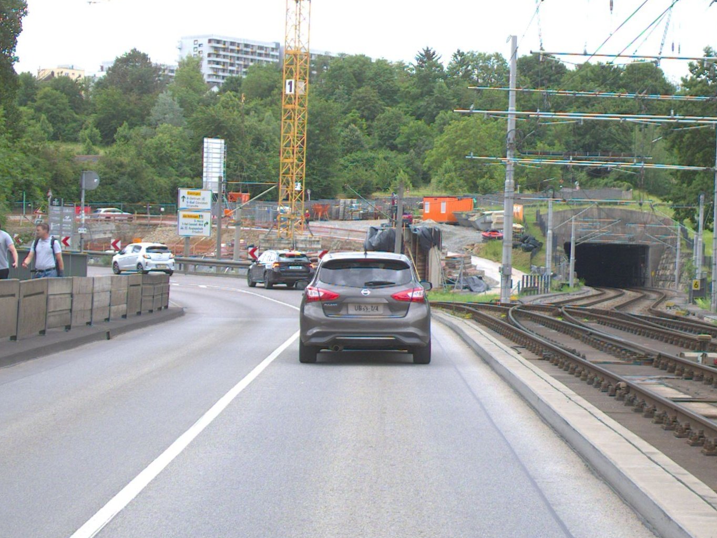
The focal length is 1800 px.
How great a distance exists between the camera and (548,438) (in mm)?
14544

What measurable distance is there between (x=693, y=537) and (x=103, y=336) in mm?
19950

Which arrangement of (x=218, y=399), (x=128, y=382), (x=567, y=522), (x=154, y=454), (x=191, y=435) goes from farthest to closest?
(x=128, y=382) → (x=218, y=399) → (x=191, y=435) → (x=154, y=454) → (x=567, y=522)

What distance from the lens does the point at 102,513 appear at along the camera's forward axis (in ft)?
33.0

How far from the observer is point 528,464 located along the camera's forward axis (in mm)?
12756

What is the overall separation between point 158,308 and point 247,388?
18335 millimetres

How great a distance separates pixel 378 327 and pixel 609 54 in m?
10.2

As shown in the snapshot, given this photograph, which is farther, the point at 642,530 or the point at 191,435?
the point at 191,435

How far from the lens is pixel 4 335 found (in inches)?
887

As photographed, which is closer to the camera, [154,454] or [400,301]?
[154,454]

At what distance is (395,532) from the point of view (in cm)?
966

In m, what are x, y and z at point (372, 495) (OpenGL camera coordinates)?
(0.09, -1.37, -10.95)

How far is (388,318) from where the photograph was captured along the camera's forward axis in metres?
23.1

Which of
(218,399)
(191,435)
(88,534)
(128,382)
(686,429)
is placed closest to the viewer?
(88,534)

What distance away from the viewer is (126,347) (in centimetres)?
2701

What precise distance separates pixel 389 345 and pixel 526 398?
4559mm

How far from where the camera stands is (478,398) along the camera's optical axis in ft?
61.0

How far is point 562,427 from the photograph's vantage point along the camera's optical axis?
15.6 metres

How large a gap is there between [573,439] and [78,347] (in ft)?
41.4

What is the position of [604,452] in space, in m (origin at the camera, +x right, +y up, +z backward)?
(1.76, -1.30, -12.84)

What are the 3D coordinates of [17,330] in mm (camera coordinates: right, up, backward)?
(-4390, -778, -23308)

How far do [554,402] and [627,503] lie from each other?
6063 millimetres

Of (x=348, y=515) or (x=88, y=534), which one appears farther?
(x=348, y=515)
